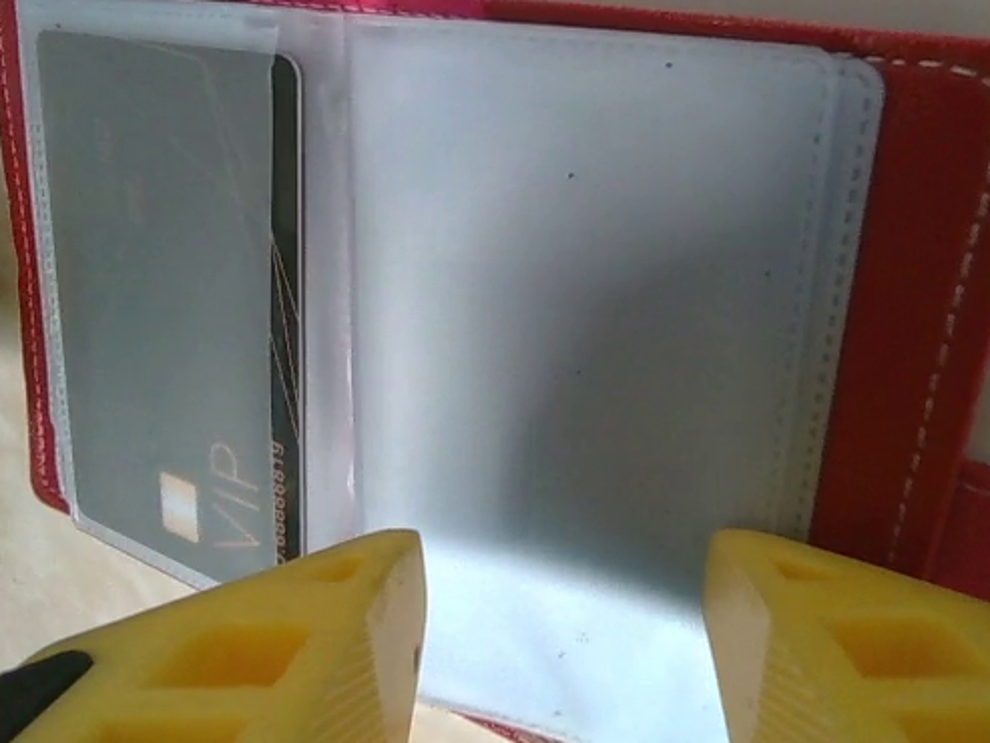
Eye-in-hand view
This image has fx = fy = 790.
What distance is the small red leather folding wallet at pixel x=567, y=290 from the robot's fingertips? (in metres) approx. 0.033 metres
